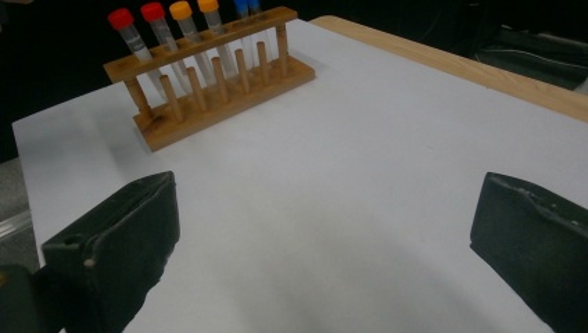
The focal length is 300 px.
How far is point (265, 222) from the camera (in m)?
0.26
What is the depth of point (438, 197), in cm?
26.7
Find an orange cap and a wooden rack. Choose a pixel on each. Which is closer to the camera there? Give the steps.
Orange cap: at (180, 14), depth ≈ 31.8 cm
Wooden rack: at (168, 121), depth ≈ 36.1 cm
Compare the depths: 31.8 < 36.1
Answer: orange cap
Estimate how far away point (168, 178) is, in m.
0.09
